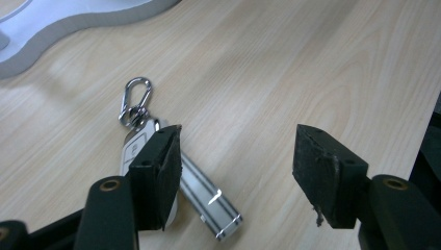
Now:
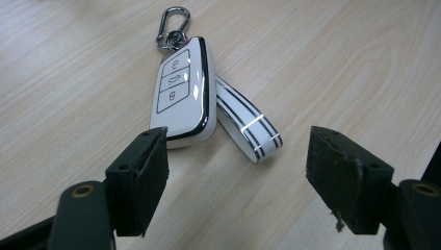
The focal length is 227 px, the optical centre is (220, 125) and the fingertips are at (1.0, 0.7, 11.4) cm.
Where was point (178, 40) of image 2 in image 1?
[140, 116]
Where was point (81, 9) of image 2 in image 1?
[49, 92]
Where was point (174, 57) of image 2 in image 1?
[134, 140]
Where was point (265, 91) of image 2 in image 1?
[229, 155]
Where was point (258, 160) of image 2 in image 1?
[221, 243]
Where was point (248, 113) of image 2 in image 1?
[207, 192]
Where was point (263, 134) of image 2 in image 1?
[224, 218]
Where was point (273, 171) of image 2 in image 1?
[241, 243]
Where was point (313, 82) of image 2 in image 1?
[276, 138]
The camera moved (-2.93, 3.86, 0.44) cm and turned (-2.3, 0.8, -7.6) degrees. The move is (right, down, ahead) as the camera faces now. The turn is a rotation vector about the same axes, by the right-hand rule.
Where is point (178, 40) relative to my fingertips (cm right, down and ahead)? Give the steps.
Same point in image 1: (140, 116)
Lens distortion: small
Without the rotation = (140, 116) rotated by (2.3, -0.8, 7.6) degrees = (139, 96)
Parallax in y = 96 - 40 = 56 px
Pixels from centre = 96 - 125 = -29 px
Depth = (focal length · move down - pixels from centre · move ahead) / parallax = (227 · 3.86 - (-29) · 0.44) / 56 = (876.22 - (-12.76)) / 56 = 888.98 / 56 = 15.9 cm
Right of the camera = (x - centre x) · depth / focal length = (178 - 220) · 15.9 / 227 = -2.9 cm
Down from the camera = (y - centre y) · depth / focal length = (40 - 125) · 15.9 / 227 = -6.0 cm
From the fingertips = (right, down, depth) - fingertips = (-2.9, -6.0, 15.9) - (1.0, 0.7, 11.4) = (-3.9, -6.7, 4.5) cm
Between the fingers? no
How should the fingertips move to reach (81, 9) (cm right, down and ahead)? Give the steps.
Same point in image 1: (49, 92)
Lens distortion: small
Without the rotation = (49, 92) rotated by (2.3, -0.8, 7.6) degrees = (49, 59)
Parallax in y = 59 - 9 = 50 px
Pixels from centre = 59 - 125 = -66 px
Depth = (focal length · move down - pixels from centre · move ahead) / parallax = (227 · 3.86 - (-66) · 0.44) / 50 = (876.22 - (-29.04)) / 50 = 905.26 / 50 = 18.1 cm
Right of the camera = (x - centre x) · depth / focal length = (81 - 220) · 18.1 / 227 = -11.1 cm
Down from the camera = (y - centre y) · depth / focal length = (9 - 125) · 18.1 / 227 = -9.2 cm
From the fingertips = (right, down, depth) - fingertips = (-11.1, -9.2, 18.1) - (1.0, 0.7, 11.4) = (-12.1, -9.9, 6.7) cm
Between the fingers? no
